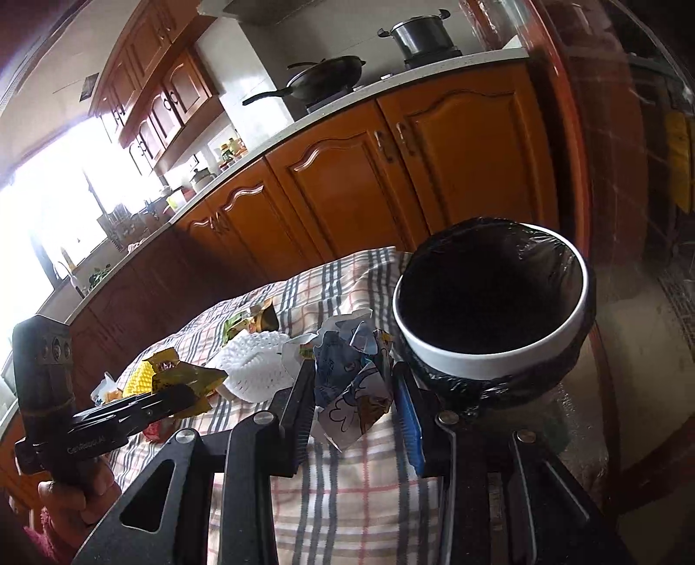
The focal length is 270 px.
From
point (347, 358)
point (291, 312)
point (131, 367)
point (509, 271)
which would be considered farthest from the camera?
point (131, 367)

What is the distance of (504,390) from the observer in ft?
0.52

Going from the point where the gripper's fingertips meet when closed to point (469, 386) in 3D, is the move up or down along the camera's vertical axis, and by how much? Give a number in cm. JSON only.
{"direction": "down", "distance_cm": 3.0}

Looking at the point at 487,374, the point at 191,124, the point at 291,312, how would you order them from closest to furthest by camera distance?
the point at 487,374
the point at 291,312
the point at 191,124

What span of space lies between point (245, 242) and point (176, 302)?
56.9 centimetres

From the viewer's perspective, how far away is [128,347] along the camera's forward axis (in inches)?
38.34

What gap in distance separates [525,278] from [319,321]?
0.839 feet

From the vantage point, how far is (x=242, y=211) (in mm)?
989

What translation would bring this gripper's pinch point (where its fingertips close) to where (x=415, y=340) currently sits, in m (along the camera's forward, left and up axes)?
(0.074, -0.048, 0.003)

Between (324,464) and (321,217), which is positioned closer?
(324,464)

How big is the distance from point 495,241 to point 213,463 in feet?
1.06

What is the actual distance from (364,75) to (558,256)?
1160 millimetres

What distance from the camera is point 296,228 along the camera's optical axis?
3.175ft

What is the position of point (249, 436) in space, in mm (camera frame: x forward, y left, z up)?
(65, 30, -40)

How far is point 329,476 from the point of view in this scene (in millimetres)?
161

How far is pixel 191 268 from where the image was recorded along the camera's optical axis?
51.60 inches

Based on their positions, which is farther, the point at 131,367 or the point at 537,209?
the point at 537,209

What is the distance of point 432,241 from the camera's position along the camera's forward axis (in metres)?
0.29

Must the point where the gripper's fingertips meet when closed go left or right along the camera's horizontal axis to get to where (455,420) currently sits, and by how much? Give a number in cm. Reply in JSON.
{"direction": "right", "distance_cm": 3.1}

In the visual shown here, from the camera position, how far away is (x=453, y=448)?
0.06 metres

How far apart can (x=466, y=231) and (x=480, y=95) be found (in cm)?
49.9

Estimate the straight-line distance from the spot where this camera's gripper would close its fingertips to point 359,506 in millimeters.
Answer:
100

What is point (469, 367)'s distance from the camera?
0.562ft

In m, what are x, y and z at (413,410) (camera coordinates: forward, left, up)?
(0.081, -0.020, -0.037)

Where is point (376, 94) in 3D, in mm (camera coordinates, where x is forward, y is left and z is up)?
(552, -64, 538)

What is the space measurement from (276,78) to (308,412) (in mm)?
1257

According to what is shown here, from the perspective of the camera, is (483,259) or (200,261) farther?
(200,261)
